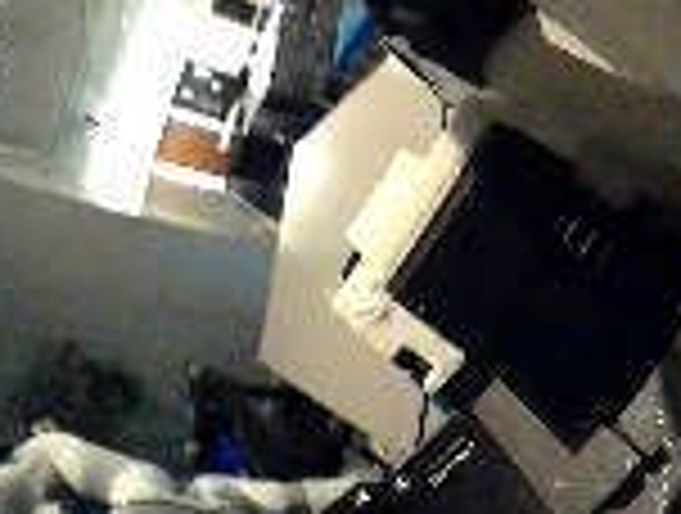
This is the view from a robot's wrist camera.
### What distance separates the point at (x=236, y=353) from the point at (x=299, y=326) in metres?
1.56 m

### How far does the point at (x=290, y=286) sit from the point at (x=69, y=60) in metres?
4.19 m

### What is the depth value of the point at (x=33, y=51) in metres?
2.61 m

